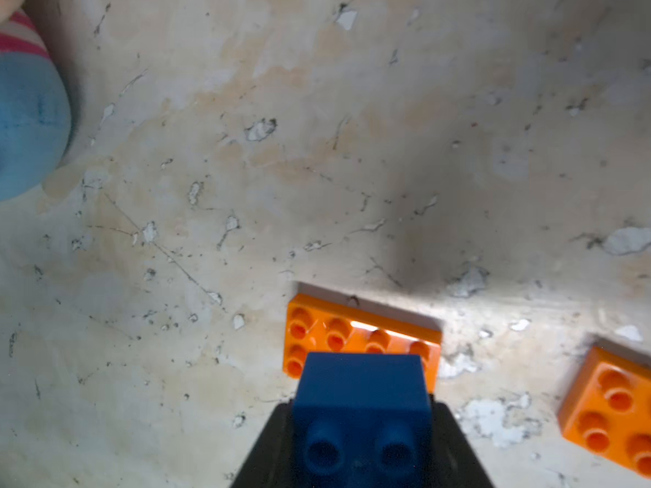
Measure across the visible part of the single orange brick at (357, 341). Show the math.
True span ~ 6.3 cm
Endpoints: (284, 334), (441, 351)
Span in the image = sqrt((441 - 284)**2 + (351 - 334)**2) = 158 px
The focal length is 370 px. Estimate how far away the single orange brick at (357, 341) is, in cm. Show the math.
Depth = focal length * true span / span in the image = 370 * 6.3 / 158 = 14.8 cm
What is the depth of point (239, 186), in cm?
15.8
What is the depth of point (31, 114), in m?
0.142
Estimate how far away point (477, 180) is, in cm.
13.1
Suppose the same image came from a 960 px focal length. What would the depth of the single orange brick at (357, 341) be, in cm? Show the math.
Depth = focal length * true span / span in the image = 960 * 6.3 / 158 = 38.3 cm
